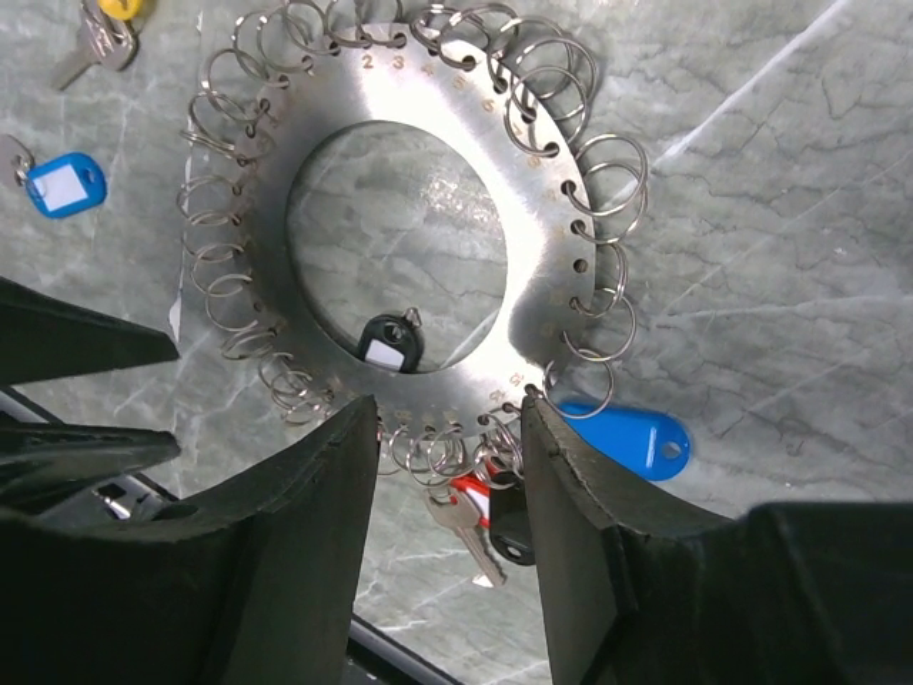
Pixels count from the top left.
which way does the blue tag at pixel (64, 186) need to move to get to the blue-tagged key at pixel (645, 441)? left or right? right
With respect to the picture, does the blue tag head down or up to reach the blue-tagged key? down
